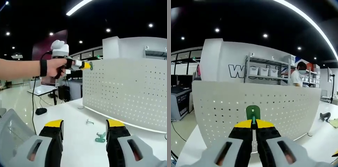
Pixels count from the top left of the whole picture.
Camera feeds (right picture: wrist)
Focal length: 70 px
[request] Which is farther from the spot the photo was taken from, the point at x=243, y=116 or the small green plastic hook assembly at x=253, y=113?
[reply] point at x=243, y=116
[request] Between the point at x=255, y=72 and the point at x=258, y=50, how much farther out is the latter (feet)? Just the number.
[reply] 1.9
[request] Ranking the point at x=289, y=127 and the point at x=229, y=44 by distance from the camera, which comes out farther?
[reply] point at x=229, y=44
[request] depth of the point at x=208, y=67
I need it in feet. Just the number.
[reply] 6.7
